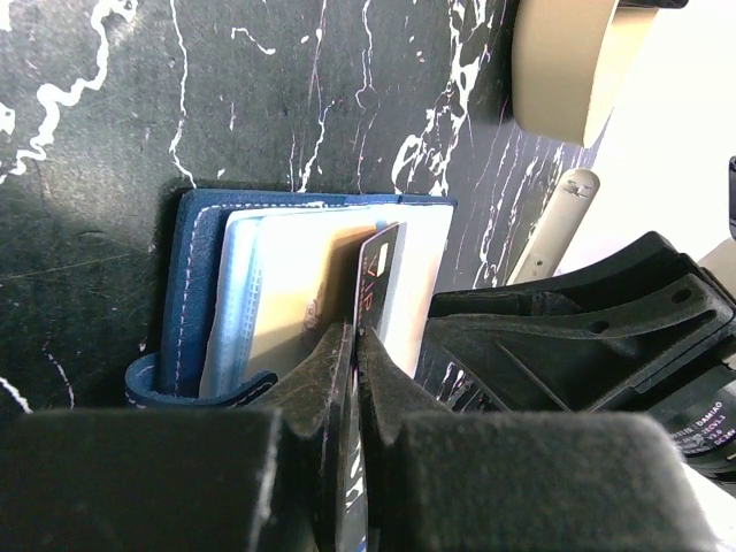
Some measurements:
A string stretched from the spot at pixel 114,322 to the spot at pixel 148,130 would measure 41 millimeters.
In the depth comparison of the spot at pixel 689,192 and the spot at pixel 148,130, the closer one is the spot at pixel 148,130.
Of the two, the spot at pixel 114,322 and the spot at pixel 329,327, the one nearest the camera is the spot at pixel 114,322.
